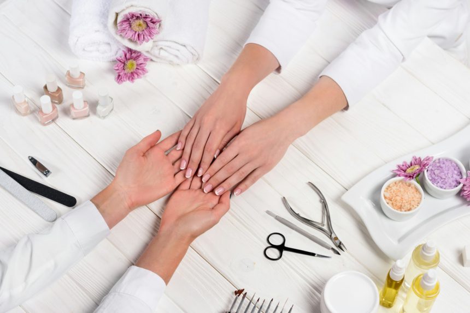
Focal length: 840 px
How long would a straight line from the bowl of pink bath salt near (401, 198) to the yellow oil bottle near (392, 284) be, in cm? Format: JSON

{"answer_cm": 14.0}

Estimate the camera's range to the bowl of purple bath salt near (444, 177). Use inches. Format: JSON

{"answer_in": 50.2}

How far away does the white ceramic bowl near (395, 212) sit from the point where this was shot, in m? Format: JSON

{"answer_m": 1.243}

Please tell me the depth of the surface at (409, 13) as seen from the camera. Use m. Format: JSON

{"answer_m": 1.354}

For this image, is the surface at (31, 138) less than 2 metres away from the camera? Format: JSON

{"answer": true}

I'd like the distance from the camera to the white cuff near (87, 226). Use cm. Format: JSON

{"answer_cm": 119.8}

